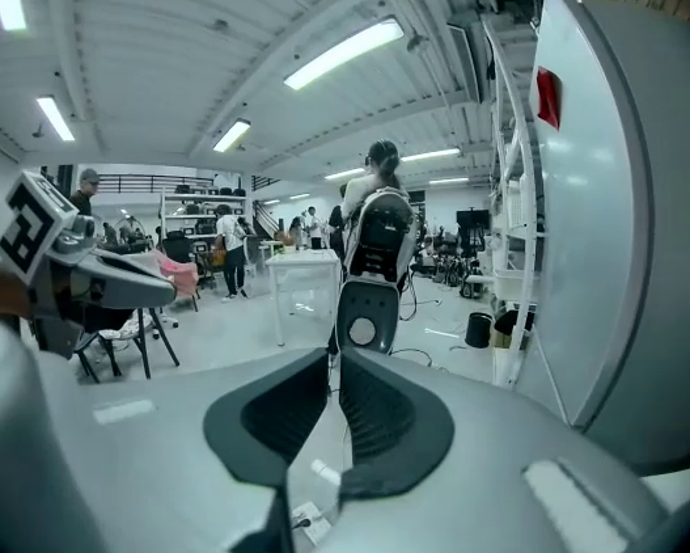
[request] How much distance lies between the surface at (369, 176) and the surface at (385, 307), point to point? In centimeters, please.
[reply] approx. 71.8 cm
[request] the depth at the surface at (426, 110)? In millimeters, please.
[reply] approx. 2074 mm
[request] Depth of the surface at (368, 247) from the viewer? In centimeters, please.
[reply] approx. 101.3 cm
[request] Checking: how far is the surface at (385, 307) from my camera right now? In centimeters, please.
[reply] approx. 106.0 cm
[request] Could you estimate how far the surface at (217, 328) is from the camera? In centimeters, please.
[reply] approx. 192.0 cm
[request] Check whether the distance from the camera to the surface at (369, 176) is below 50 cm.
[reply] no
